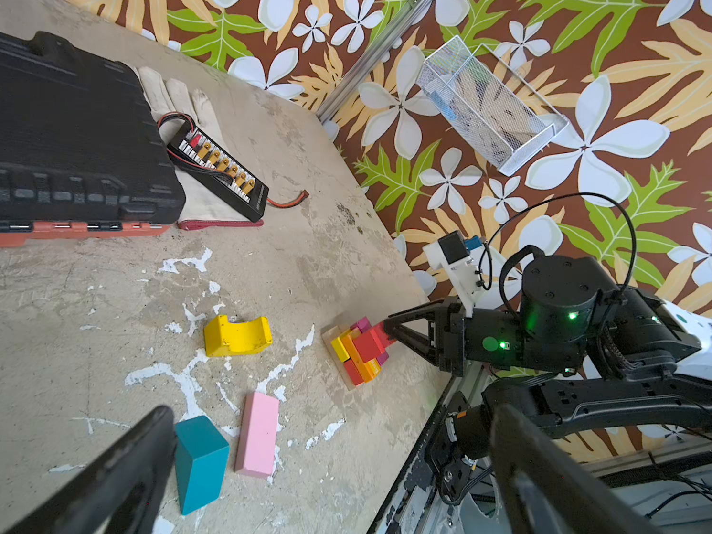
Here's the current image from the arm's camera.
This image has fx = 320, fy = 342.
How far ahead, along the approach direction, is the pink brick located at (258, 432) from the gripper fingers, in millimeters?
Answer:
about 123 millimeters
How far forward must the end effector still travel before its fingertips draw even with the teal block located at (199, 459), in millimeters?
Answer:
about 81 millimeters
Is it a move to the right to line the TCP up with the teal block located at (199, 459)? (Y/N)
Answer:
N
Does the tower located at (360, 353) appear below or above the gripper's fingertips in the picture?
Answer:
above
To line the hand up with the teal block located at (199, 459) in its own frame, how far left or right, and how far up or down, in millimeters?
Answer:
left 95 millimeters / down 146 millimeters
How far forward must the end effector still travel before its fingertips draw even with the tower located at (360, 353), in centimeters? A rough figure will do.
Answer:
about 24 centimeters
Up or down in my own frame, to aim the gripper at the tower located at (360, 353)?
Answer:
down
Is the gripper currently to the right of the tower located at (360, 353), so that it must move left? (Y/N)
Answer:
N
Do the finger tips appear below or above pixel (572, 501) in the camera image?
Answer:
above
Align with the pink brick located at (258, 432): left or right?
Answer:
left
